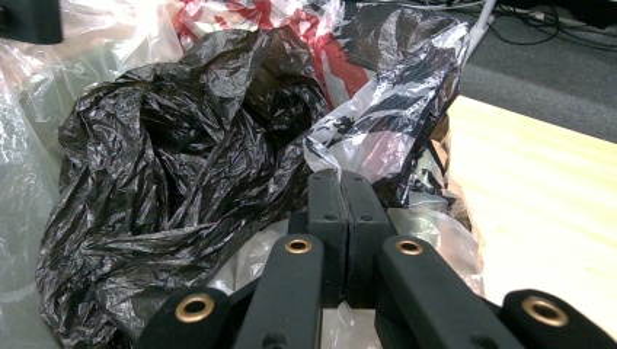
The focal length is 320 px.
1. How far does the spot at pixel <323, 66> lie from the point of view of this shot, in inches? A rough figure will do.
roughly 6 in
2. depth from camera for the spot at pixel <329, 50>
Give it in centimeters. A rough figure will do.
roughly 15 cm
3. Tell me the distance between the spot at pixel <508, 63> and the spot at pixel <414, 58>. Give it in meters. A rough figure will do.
roughly 1.62 m
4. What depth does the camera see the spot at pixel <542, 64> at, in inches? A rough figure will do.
roughly 55 in
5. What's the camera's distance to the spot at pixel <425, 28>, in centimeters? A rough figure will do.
roughly 14 cm
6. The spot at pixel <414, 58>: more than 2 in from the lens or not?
yep
